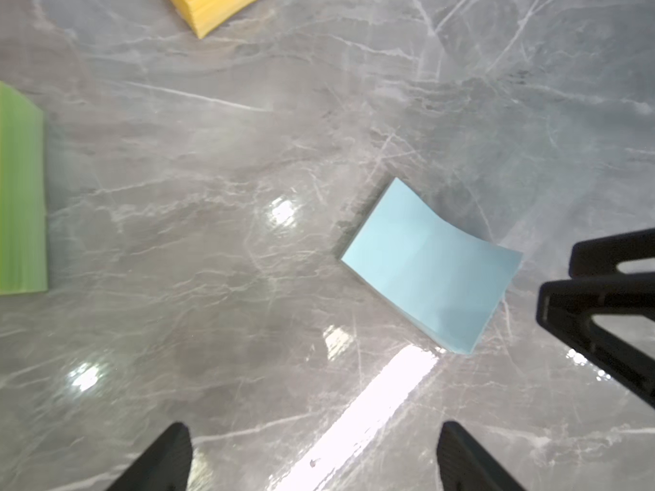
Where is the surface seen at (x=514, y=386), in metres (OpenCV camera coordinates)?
(0.108, 0.077, 0.190)

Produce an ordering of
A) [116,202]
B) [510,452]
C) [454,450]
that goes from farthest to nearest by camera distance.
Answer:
1. [510,452]
2. [116,202]
3. [454,450]

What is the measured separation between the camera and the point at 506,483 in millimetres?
72

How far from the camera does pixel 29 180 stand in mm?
131

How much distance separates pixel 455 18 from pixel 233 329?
0.21 m

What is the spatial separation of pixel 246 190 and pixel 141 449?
0.399 feet

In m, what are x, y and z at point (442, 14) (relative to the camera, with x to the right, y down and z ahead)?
(0.069, -0.130, 0.202)

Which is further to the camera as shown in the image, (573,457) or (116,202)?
(573,457)

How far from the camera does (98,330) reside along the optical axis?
0.461 ft

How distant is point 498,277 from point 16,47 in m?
0.26

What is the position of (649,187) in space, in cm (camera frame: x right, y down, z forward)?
(21.9, -3.7, 23.0)

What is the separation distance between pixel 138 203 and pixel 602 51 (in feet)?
1.00

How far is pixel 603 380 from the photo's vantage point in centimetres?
20.6

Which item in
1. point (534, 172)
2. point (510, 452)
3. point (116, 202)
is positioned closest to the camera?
point (116, 202)

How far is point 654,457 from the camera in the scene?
8.26 inches

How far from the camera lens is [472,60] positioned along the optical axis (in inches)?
8.02

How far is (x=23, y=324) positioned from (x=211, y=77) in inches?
5.35

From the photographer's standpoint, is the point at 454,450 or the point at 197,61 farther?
the point at 197,61

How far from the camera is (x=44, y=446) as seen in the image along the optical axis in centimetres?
13.1

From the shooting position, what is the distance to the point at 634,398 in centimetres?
21.0

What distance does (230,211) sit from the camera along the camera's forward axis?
16.0 centimetres

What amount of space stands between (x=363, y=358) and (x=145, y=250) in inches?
4.67

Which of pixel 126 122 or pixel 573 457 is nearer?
pixel 126 122
